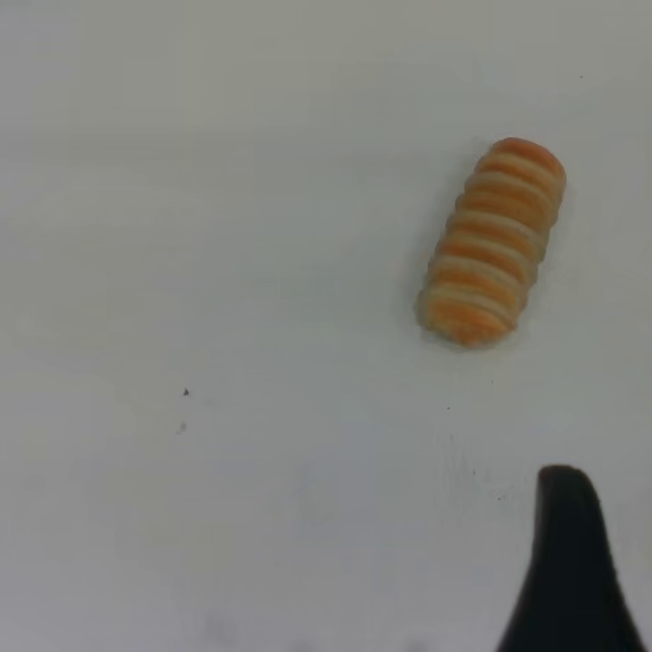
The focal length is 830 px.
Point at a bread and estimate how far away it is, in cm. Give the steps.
Location: (492, 243)
Opposite edges: (452, 343), (537, 144)
Size in pixels = sqrt((537 - 452)^2 + (343 - 144)^2) = 216 px
Real size ≈ 14.3 cm
Distance = focal length * real size / size in pixels = 830 * 14.3 / 216 = 54.9 cm
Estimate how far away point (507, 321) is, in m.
0.50
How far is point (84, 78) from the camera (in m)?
0.57
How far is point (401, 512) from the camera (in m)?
0.48
